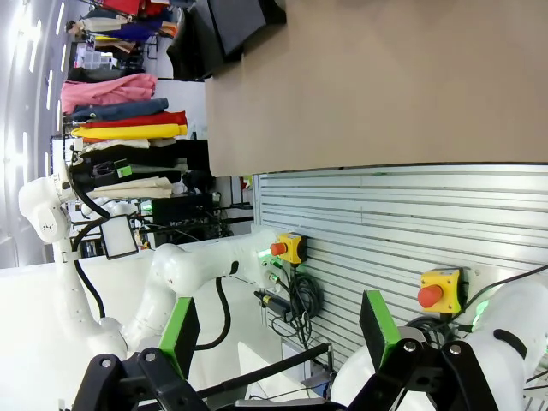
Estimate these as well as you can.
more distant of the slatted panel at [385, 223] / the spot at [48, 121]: spot at [48, 121]
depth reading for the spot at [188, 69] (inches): 36.4
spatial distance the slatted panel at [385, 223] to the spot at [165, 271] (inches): 23.1
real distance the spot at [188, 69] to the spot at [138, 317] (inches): 31.2
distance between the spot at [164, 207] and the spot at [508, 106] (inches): 126.8
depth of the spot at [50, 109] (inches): 155.3
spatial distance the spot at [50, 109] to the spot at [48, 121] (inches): 8.3
